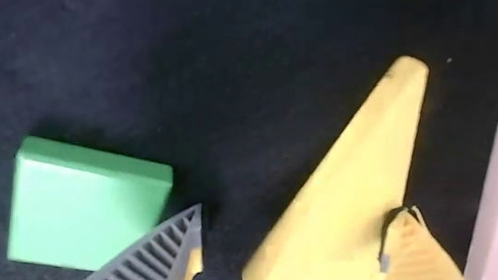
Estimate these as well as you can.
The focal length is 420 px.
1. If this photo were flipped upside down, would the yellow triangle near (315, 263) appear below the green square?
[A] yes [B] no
[B] no
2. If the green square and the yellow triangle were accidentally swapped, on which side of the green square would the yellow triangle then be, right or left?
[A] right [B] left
[B] left
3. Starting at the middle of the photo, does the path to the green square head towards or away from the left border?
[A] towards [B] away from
[A] towards
